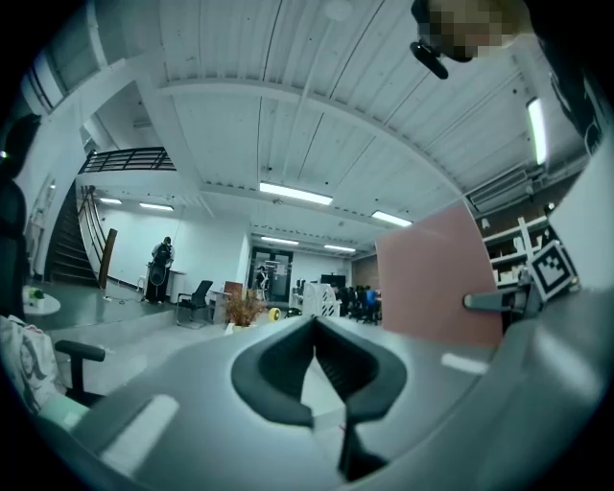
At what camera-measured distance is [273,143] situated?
5.823ft

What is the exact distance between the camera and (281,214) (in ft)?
12.383

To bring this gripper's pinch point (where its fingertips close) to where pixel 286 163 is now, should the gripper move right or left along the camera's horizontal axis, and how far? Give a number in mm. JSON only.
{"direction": "left", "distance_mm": 347}

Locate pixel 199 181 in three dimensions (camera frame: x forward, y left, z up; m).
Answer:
(2.403, 2.293, 1.308)

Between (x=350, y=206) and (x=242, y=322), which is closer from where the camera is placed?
(x=242, y=322)

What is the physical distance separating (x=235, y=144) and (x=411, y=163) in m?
2.701

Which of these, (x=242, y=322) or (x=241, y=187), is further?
(x=241, y=187)

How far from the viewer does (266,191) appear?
7.126 ft

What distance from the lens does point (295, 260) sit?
5.308 meters

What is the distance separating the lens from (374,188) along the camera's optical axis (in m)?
2.533

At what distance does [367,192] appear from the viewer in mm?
2661

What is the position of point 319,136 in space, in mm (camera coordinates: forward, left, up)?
(1659, -123, 1446)

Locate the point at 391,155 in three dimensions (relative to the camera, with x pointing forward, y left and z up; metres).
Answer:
(1.783, -1.203, 1.329)

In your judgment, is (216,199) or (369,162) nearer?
(369,162)

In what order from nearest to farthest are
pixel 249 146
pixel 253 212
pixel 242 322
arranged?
pixel 242 322 → pixel 249 146 → pixel 253 212

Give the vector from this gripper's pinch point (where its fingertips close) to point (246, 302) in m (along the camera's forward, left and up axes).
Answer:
(0.505, 0.308, -0.214)

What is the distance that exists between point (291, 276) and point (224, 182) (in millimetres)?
3675

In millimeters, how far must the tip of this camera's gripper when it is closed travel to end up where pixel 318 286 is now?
445

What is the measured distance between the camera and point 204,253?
3.393 m

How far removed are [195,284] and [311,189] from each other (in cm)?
374.2

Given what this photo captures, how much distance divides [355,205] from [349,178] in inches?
34.20

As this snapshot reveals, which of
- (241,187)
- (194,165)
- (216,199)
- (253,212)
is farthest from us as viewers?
(253,212)

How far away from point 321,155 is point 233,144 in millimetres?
1338

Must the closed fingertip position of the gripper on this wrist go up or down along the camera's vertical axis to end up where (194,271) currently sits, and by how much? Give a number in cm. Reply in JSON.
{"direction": "down", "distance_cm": 65.8}

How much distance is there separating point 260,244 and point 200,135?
13.092ft

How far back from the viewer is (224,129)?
1499mm

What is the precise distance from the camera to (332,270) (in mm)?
5668
